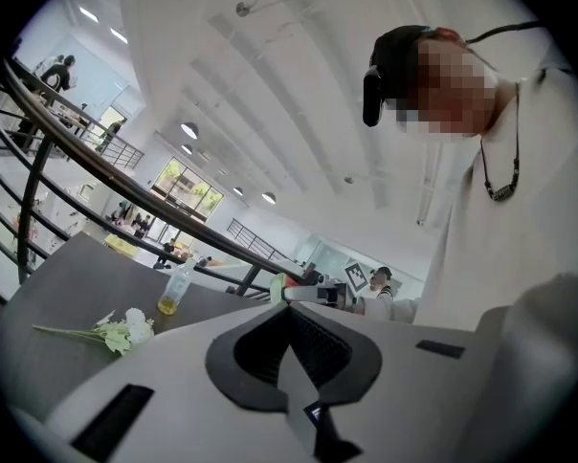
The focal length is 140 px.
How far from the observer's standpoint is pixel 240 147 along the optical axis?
13.918ft

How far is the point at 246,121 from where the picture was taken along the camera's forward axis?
3130 millimetres

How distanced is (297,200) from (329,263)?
2625 mm

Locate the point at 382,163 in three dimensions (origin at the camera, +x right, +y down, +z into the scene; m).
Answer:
(1.809, -1.328, 2.371)

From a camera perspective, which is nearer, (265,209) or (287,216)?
(287,216)

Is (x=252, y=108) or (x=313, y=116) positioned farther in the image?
(x=252, y=108)

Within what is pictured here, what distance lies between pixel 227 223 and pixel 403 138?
22.581ft

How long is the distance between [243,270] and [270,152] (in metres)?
3.37

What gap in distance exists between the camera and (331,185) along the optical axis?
13.242 feet

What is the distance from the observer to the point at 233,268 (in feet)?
7.82

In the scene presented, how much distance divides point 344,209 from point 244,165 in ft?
13.05

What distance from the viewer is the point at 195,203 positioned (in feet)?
18.92

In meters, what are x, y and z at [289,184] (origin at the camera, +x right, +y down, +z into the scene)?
(0.016, -1.715, 5.076)

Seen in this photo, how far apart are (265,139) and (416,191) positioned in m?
3.85

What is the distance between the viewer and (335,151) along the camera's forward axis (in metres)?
2.94

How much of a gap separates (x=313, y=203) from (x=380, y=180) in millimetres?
2392

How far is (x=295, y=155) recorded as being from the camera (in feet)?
12.02

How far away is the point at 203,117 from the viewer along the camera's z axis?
3325 mm

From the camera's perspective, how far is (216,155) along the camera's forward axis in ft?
16.18

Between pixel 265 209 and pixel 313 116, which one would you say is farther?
pixel 265 209

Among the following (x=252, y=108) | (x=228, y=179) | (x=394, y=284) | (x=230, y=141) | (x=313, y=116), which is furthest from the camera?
(x=228, y=179)

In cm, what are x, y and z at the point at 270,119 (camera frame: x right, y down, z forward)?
(-43.7, -264.2, 287.7)

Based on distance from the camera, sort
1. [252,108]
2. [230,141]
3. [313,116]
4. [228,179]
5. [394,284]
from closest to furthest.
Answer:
[313,116] → [252,108] → [394,284] → [230,141] → [228,179]
